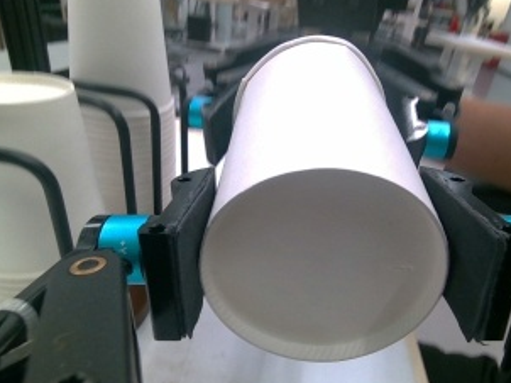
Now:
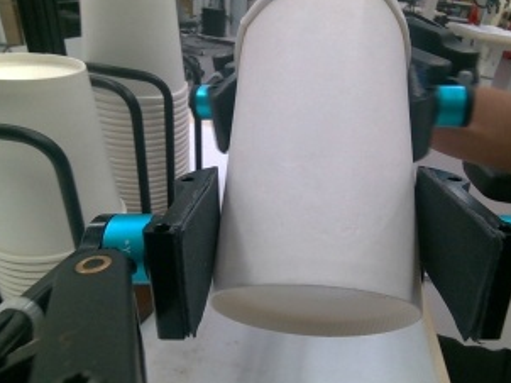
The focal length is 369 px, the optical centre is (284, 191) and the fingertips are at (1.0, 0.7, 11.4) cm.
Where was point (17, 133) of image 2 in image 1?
[6, 155]
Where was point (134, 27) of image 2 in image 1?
[121, 45]
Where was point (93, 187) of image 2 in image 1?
[81, 205]
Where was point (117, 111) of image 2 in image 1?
[104, 127]
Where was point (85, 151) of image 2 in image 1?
[73, 171]
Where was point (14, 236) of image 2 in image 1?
[0, 254]
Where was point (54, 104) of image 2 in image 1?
[42, 125]
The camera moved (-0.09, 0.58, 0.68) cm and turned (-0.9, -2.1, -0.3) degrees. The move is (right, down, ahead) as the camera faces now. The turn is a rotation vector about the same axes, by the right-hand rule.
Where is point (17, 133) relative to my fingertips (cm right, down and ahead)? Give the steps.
Match in image 1: (6, 155)
Lens distortion: small
With the camera's turn undone = (6, 155) rotated by (0.9, 2.1, 0.3) degrees = (26, 149)
Disparity in y = 149 - 133 = 16 px
Pixels from centre = 149 - 191 = -42 px
Depth = (focal length * move down - pixels from centre * move ahead) / disparity = (369 * 0.58 - (-42) * 0.68) / 16 = (214.02 - (-28.56)) / 16 = 242.58 / 16 = 15.2 cm
Right of the camera = (x - centre x) * depth / focal length = (17 - 284) * 15.2 / 369 = -11.0 cm
Down from the camera = (y - centre y) * depth / focal length = (133 - 191) * 15.2 / 369 = -2.4 cm
From the fingertips = (right, down, depth) - fingertips = (-11.0, -2.4, 15.2) - (1.0, 0.7, 11.4) = (-12.0, -3.1, 3.8) cm
Between the fingers? no
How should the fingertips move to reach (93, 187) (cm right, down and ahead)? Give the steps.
Match in image 1: (81, 205)
Lens distortion: small, but the point shifts too little to triangulate reliably
Depth ~ 19.3 cm
Right of the camera = (x - centre x) * depth / focal length = (93 - 284) * 19.3 / 369 = -10.0 cm
Down from the camera = (y - centre y) * depth / focal length = (187 - 191) * 19.3 / 369 = -0.2 cm
From the fingertips = (right, down, depth) - fingertips = (-10.0, -0.2, 19.3) - (1.0, 0.7, 11.4) = (-11.0, -0.9, 7.9) cm
Between the fingers? no
